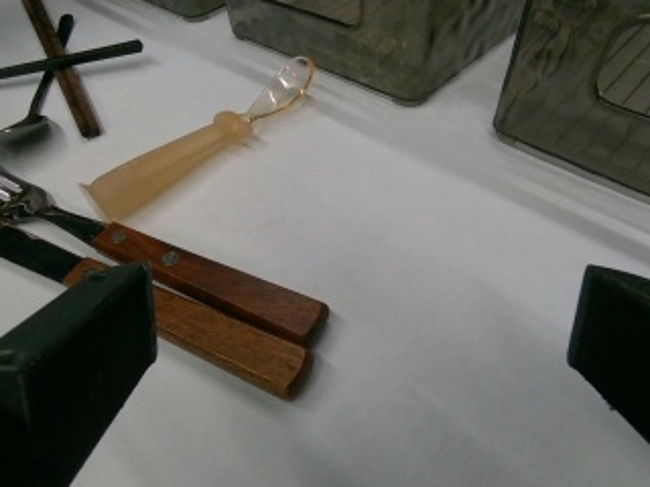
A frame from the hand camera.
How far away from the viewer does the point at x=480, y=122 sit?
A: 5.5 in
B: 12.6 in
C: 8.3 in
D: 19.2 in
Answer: C
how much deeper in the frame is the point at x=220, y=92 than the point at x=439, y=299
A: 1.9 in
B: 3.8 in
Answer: B
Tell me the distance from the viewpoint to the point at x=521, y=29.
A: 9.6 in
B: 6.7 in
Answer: B
